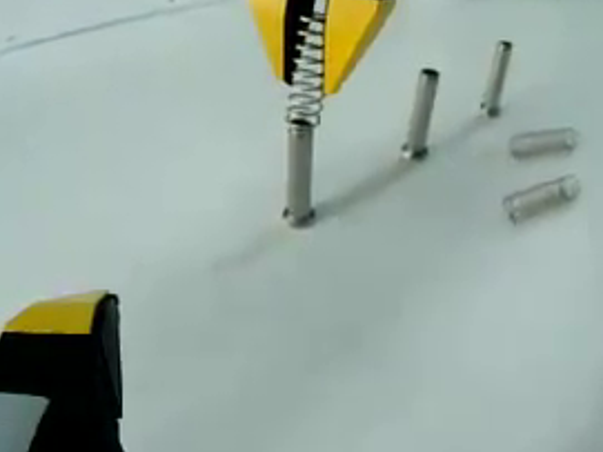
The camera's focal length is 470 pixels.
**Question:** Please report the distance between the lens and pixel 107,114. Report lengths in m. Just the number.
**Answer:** 0.322

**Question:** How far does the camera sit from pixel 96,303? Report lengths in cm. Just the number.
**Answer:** 10.9

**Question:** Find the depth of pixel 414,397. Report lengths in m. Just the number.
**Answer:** 0.179

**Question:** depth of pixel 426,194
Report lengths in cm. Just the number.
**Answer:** 26.9

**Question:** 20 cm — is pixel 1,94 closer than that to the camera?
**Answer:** nope

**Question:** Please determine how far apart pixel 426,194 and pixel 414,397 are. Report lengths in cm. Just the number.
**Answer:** 13.0

